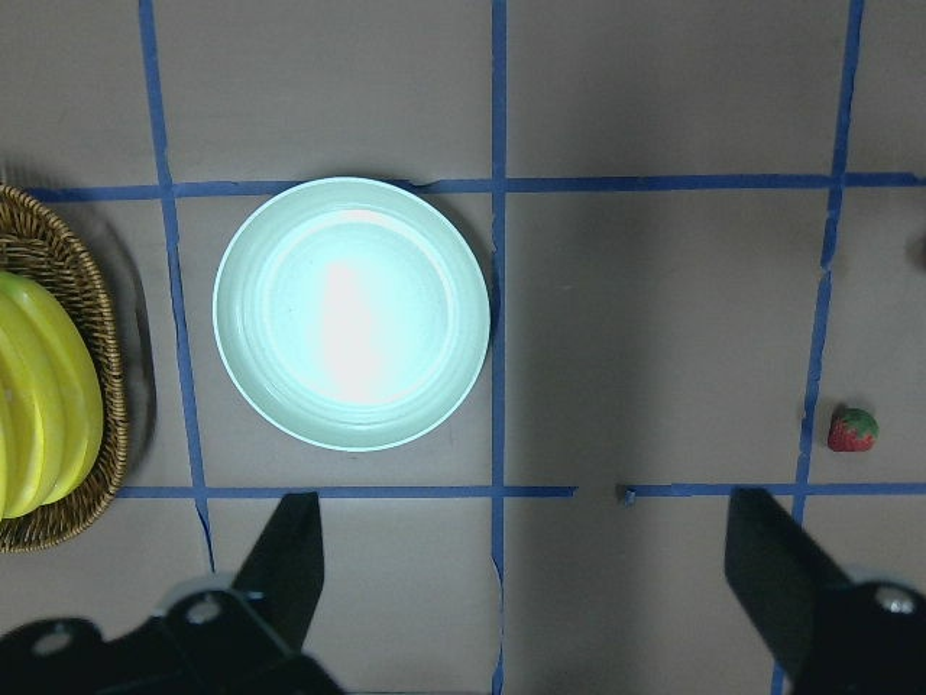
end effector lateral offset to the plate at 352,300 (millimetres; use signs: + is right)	-108
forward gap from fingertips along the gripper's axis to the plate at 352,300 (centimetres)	34
